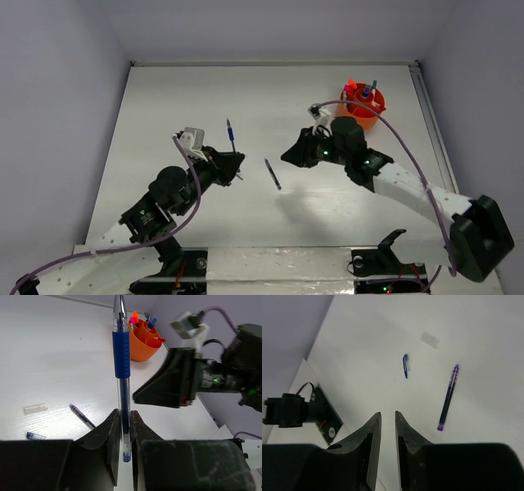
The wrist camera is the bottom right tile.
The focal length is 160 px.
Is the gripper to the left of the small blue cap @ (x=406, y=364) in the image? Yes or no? Yes.
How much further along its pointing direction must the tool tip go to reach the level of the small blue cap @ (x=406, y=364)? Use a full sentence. The small blue cap @ (x=406, y=364) lies ahead of the gripper tips, along the gripper axis, by 0.181 m.
